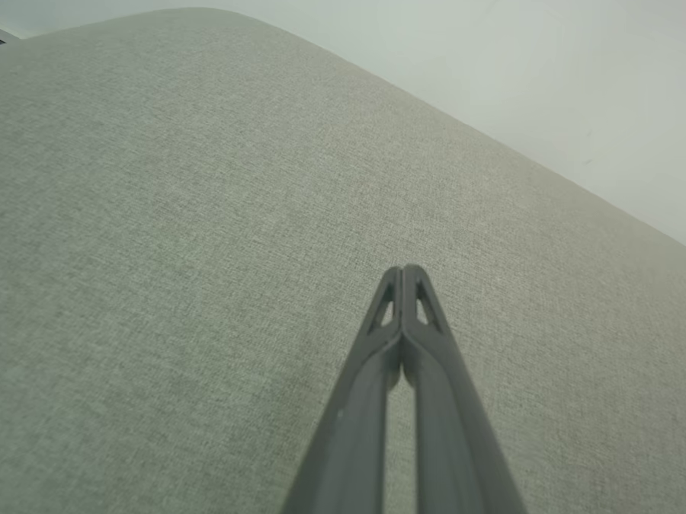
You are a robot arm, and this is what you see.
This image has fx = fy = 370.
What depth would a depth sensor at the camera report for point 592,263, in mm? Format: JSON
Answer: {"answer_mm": 277}
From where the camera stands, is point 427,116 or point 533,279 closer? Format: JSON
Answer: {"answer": "point 533,279"}
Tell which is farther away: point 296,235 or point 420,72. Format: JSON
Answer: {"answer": "point 420,72"}
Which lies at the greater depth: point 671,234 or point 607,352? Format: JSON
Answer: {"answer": "point 671,234"}
